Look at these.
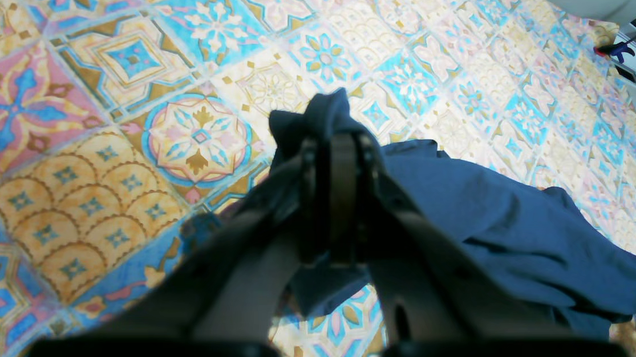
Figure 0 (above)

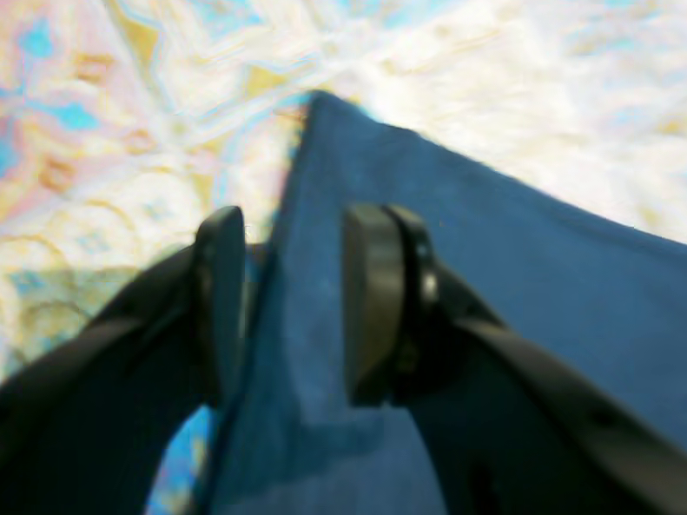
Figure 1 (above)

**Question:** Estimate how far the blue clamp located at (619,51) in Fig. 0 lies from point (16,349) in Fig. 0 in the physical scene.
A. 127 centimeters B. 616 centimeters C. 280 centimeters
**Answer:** A

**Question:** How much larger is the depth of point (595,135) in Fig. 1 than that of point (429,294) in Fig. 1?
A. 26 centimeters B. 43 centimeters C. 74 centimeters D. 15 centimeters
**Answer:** D

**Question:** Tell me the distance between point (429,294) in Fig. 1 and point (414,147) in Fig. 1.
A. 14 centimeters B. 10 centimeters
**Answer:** A

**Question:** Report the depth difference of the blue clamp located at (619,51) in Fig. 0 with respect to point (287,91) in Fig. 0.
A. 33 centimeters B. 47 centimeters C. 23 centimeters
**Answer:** B

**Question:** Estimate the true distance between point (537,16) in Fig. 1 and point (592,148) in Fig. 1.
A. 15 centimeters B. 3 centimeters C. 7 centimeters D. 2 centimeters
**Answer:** C

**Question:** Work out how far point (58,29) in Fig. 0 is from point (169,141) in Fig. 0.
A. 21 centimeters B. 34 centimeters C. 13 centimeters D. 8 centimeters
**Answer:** C

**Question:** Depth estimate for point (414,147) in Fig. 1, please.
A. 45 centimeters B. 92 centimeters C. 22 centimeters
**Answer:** C

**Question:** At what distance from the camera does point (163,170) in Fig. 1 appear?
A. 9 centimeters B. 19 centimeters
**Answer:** B

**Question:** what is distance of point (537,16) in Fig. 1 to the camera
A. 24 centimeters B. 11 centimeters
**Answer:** A

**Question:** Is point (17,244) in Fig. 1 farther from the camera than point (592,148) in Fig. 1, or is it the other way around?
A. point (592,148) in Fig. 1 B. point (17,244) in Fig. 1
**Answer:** A

